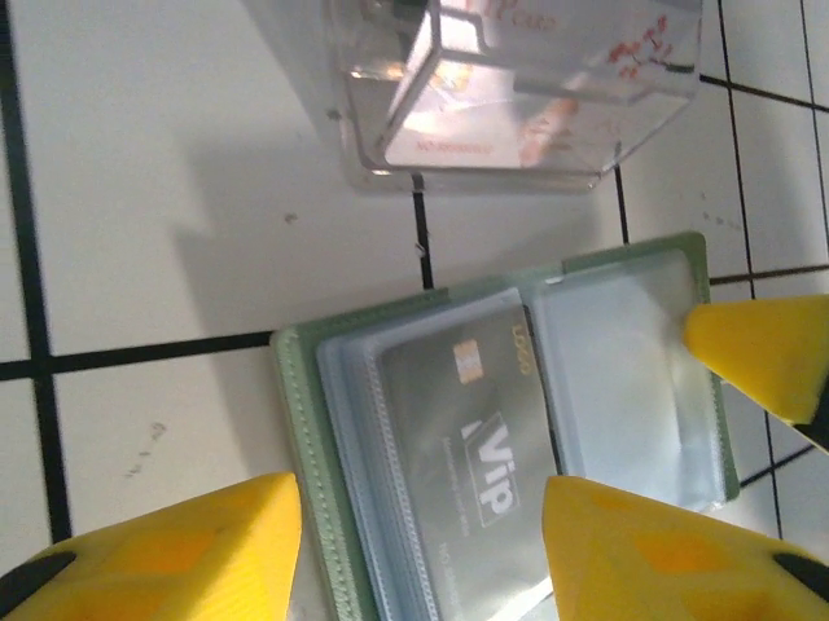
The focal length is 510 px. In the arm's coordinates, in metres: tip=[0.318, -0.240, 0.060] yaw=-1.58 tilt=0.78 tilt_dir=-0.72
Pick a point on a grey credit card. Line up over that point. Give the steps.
Grey credit card: at (461, 384)
Spot straight below the gripper: (326, 461)
Error right in the picture ≈ 0.041 m
Error up in the picture ≈ 0.018 m
Picture right, in the arm's axes = (cos(yaw), sin(yaw)) = (cos(-1.58), sin(-1.58)) = (-0.009, -1.000)
Picture up, in the arm's axes = (-sin(yaw), cos(yaw)) = (1.000, -0.009)
Move = error right * picture right + error up * picture up = 0.041 * (-0.009, -1.000) + 0.018 * (1.000, -0.009) = (0.018, -0.041) m
Target = tip + move = (0.318, -0.240) + (0.018, -0.041) = (0.336, -0.281) m
Distance to move = sqrt(0.018^2 + (-0.041)^2) = 0.045 m
Lined up already (within 0.02 m)? 0.045 >= 0.02, so no
